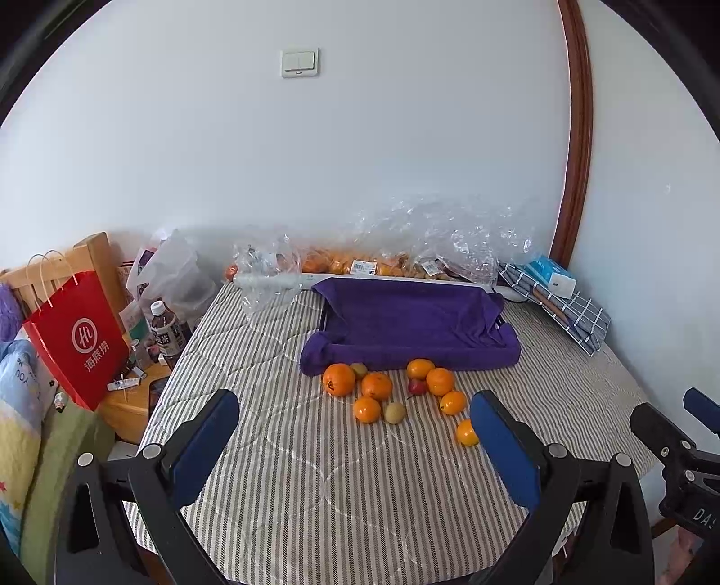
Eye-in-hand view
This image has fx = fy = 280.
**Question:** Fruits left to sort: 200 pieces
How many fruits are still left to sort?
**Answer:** There are 200 pieces of fruit left to sort.

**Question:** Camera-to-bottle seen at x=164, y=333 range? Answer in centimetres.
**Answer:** 45.7cm.

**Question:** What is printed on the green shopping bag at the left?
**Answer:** The shopping bag at the left is red, not green, and it has a white round logo with white characters below it.

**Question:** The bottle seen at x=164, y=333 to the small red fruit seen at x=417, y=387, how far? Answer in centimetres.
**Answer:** 47.9cm.

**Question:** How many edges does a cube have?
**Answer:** A cube has 12 edges.

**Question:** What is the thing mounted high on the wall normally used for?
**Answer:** It looks like a wall switch, which is normally used to turn lights on and off.

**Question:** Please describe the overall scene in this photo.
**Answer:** A surface covered with striped, quilted fabric holds several loose fruits, mostly orange ones, in front of a shallow holder lined with purple cloth. Clear plastic bags, some with orange fruit inside, lie along a pale wall, and a red shopping bag stands to the left. Dark gripper jaws with blue pads reach in from the bottom.

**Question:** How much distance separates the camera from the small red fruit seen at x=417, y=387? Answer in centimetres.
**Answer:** 35.4cm.

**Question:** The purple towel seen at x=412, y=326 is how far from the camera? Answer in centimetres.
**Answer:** 48.4cm.

